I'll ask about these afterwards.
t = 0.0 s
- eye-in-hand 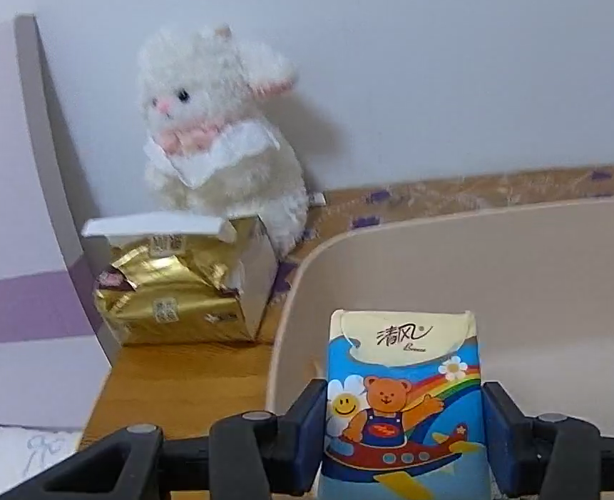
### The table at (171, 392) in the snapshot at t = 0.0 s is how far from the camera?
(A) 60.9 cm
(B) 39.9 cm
(B)

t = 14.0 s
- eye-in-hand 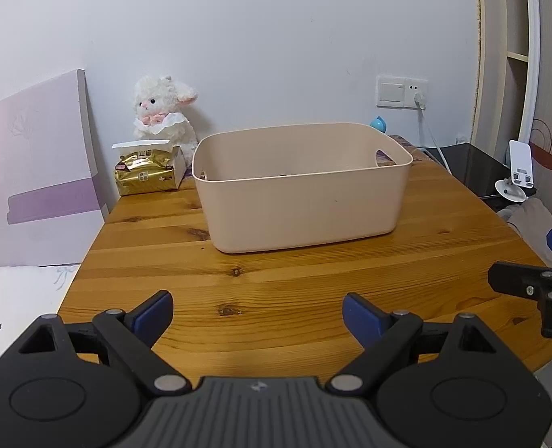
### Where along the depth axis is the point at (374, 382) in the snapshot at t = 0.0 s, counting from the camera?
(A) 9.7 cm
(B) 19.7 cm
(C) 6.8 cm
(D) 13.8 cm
(D)

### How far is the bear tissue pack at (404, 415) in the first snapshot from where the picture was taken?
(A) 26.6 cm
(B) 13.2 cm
(B)

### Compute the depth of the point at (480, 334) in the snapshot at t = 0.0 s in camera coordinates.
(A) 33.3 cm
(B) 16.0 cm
(A)

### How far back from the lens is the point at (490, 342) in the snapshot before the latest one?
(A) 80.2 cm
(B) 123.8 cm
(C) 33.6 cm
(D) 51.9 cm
(C)

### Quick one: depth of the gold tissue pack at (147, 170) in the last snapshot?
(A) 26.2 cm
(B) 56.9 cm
(B)

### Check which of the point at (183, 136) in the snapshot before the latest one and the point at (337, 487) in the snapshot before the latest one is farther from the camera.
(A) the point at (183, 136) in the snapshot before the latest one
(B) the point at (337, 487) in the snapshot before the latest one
(A)

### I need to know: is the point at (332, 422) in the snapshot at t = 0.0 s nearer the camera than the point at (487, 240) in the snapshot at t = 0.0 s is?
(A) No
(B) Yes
(B)

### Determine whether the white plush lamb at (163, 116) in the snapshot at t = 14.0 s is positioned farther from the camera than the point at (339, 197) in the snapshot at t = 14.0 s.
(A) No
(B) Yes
(B)

